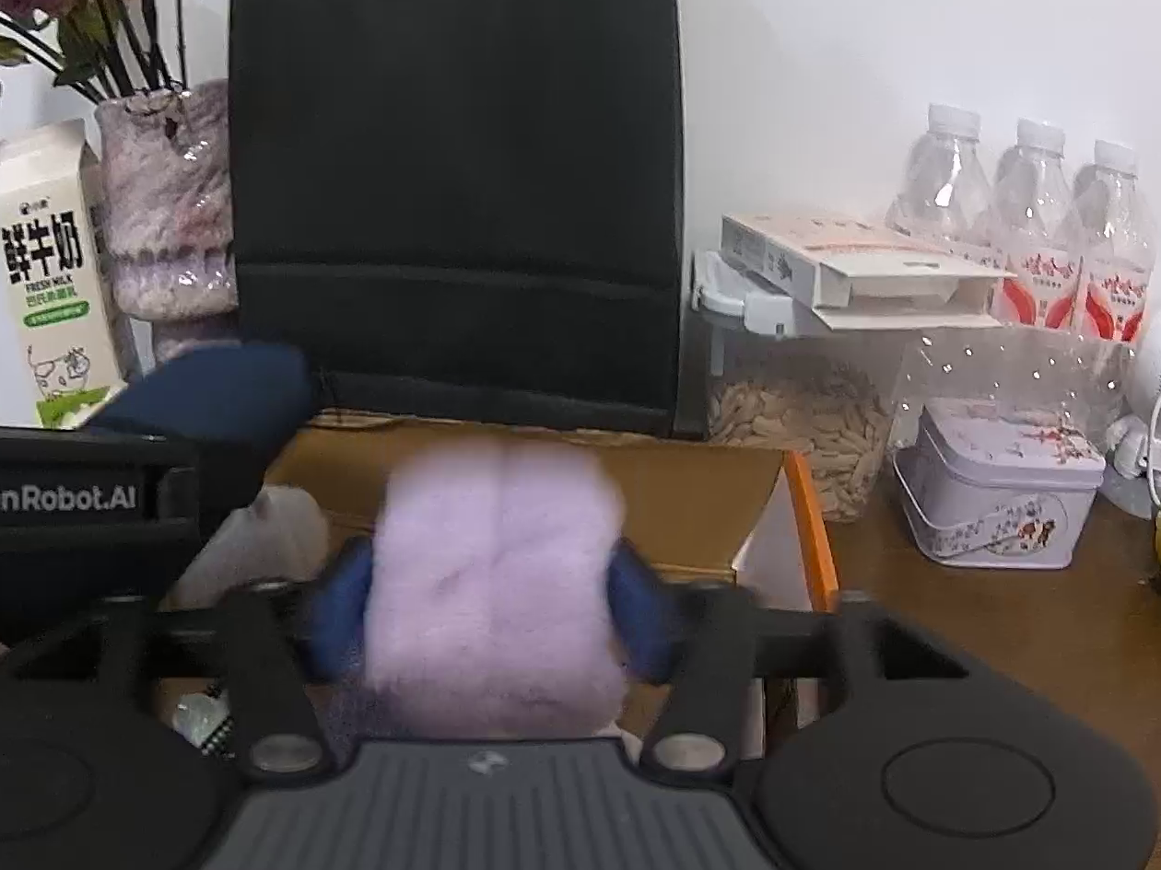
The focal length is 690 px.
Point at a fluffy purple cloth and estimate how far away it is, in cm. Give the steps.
Location: (486, 613)
Edge pixels: (371, 591), (605, 591)
Apparent size = 605 − 371 = 234 px
Real size ≈ 4.0 cm
Distance from the camera = focal length × real size / apparent size = 690 × 4.0 / 234 = 11.8 cm
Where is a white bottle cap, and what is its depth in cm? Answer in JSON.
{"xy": [946, 119], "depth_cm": 29.8}
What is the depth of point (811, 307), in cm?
26.1
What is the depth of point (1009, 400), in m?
0.317
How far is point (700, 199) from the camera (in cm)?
39.4
